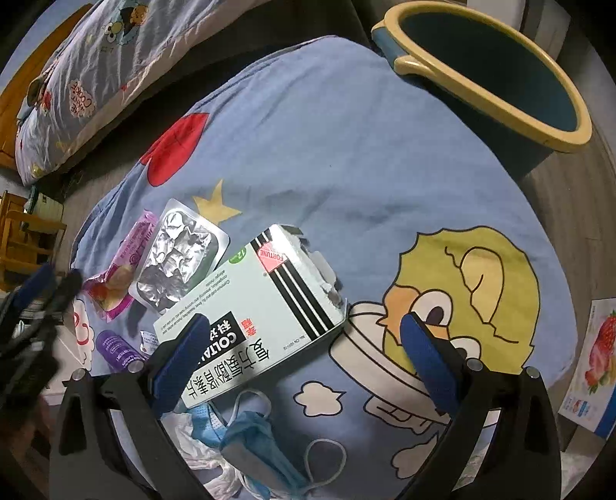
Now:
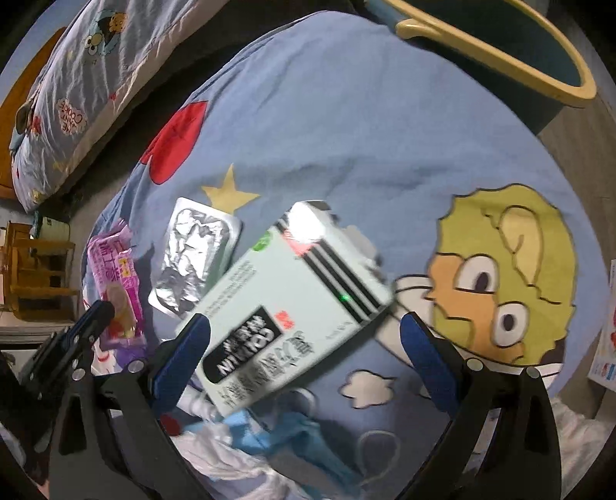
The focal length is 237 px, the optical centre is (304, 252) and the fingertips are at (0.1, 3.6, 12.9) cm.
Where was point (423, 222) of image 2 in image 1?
[386, 254]
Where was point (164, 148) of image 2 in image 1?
[163, 153]
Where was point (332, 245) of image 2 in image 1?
[296, 267]
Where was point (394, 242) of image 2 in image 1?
[355, 270]
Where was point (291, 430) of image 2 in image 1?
[246, 428]
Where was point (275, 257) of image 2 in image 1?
[247, 271]
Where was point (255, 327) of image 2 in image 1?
[223, 330]
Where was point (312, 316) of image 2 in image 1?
[272, 327]
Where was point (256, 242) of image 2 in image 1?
[233, 255]
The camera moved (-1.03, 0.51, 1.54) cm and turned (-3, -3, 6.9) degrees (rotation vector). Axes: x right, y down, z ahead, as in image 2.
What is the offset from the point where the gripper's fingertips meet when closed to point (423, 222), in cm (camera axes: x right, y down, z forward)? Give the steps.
In image 1: (386, 254)
Lens distortion: too large to triangulate
Depth ~ 11.8 cm
Right of the camera ~ 6.5 cm
Down from the camera ~ -1.6 cm
From the fingertips = (right, down, depth) - fingertips = (6.5, -1.6, 11.8) - (0.1, 3.6, 12.9) = (6.4, -5.2, -1.1) cm
Is that point where the fingertips would close? no
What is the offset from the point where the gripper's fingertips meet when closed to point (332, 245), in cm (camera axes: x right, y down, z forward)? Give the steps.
In image 1: (296, 267)
Lens distortion: small
Without the rotation = (296, 267) rotated by (3, 3, -6.9) degrees = (309, 255)
Disparity in x = 309 - 332 = -23 px
Pixels from centre = 309 - 304 = 5 px
Depth = (focal length * move right - pixels from centre * move ahead) / disparity = (237 * (-1.03) - 5 * 1.54) / (-23) = (-244.11 - 7.7) / (-23) = -251.81 / (-23) = 10.9 cm
Right of the camera = (x - centre x) * depth / focal length = (332 - 304) * 10.9 / 237 = 1.3 cm
Down from the camera = (y - centre y) * depth / focal length = (245 - 252) * 10.9 / 237 = -0.3 cm
From the fingertips = (right, down, depth) - fingertips = (1.3, -0.3, 10.9) - (0.1, 3.6, 12.9) = (1.2, -3.9, -2.0) cm
Is that point where the fingertips would close? no
